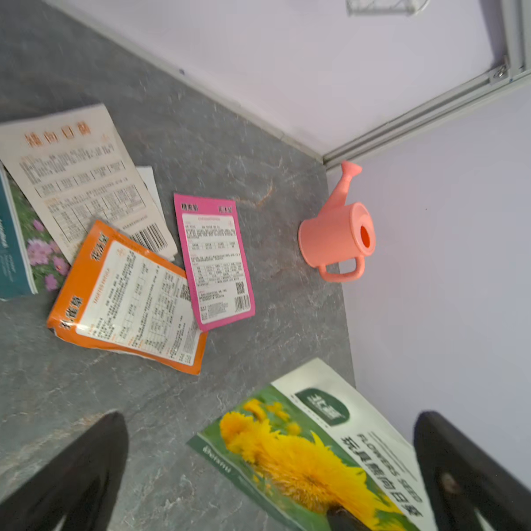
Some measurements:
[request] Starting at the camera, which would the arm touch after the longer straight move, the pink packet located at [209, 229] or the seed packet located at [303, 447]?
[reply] the pink packet
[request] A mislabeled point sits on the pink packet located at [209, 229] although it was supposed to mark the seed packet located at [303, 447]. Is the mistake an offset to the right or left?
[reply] left
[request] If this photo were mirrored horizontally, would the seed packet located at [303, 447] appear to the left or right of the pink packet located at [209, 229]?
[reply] left
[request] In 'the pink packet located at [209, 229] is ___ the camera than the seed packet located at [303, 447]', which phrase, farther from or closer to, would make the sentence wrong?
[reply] closer to
